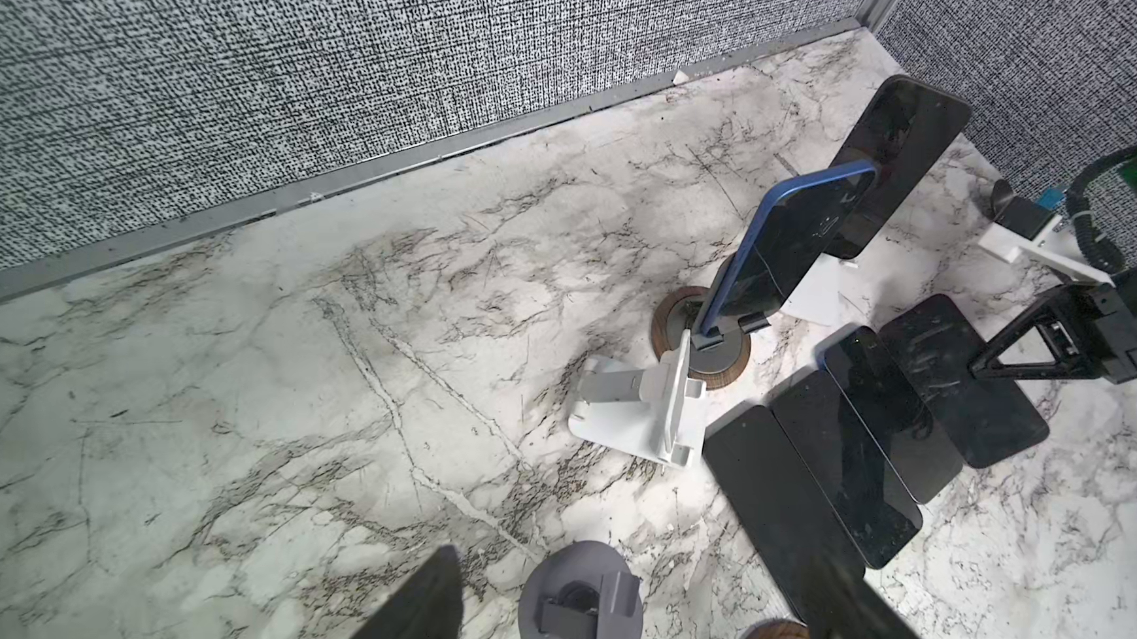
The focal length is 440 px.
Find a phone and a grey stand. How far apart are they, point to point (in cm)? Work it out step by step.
Phone: at (915, 117), depth ≈ 32.7 cm
Grey stand: at (588, 568), depth ≈ 31.6 cm
Offset in the image plane ≈ 39.3 cm
Depth offset = 32.7 − 31.6 = 1.1 cm
Distance = √(offset in the image plane² + depth offset²) = √(39.3² + 1.1²) = 39.3 cm
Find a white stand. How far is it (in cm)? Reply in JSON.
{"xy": [636, 413], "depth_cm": 32.5}
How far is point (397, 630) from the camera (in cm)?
7.0
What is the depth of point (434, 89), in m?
0.41
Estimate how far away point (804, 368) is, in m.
0.41
